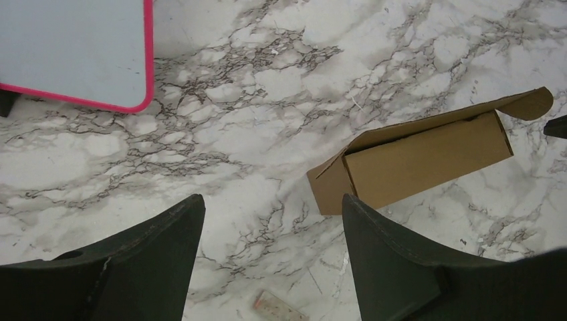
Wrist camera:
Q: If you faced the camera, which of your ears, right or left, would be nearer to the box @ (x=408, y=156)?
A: left
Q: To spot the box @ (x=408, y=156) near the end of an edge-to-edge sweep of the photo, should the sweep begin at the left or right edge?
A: left
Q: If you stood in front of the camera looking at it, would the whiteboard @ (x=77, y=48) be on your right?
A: yes
